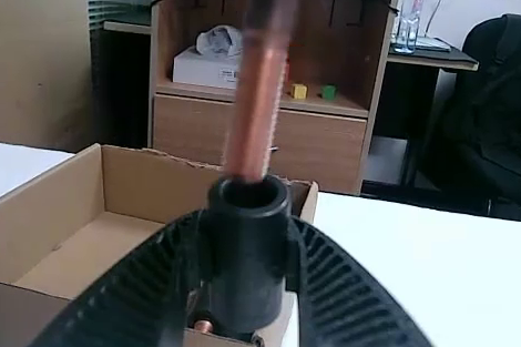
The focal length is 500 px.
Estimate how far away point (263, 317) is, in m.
0.128
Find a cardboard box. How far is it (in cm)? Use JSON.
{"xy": [43, 268], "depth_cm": 27.3}
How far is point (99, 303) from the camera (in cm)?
9.1
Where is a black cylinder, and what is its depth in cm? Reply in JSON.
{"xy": [247, 214], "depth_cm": 11.3}
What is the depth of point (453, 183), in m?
1.320
